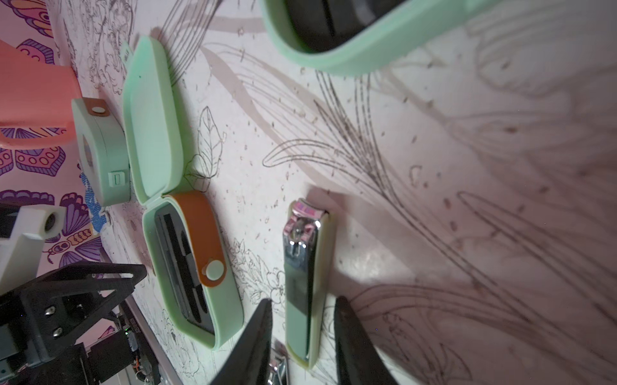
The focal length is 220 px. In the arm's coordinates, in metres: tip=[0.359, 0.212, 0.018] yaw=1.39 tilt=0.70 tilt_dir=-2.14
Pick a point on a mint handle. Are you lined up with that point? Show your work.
Mint handle: at (302, 266)
Going straight down, the gripper lands at: (306, 310)
Gap right in the image ≈ 0.001 m
Gap up in the image ≈ 0.023 m
Image right, in the arm's axes = (cos(yaw), sin(yaw)) = (cos(1.39), sin(1.39)) = (0.180, 0.984)
Image up, in the arm's axes = (-sin(yaw), cos(yaw)) = (-0.984, 0.180)
Move = gap right * image right + gap up * image up = 0.001 * (0.180, 0.984) + 0.023 * (-0.984, 0.180) = (-0.022, 0.005) m
Goal = tip + move = (0.359, 0.212) + (-0.022, 0.005) = (0.337, 0.217) m
Distance to move = sqrt((-0.022)^2 + 0.005^2) = 0.023 m
Lined up (within 0.02 m)? 0.023 >= 0.02, so no
